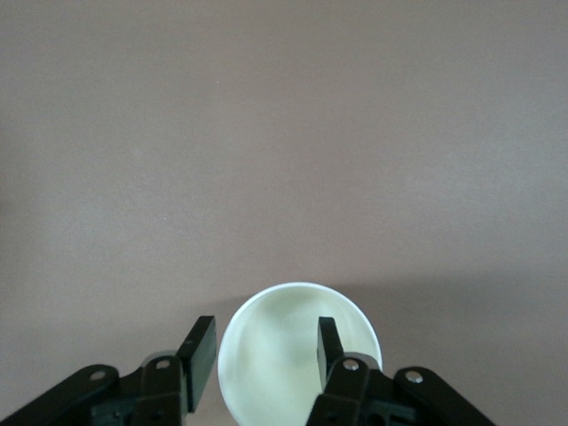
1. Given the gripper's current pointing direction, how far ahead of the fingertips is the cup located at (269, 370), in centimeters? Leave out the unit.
3.5
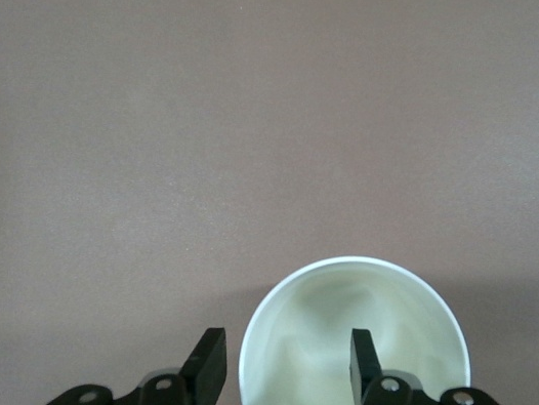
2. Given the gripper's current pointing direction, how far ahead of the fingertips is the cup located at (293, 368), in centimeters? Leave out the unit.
2.9
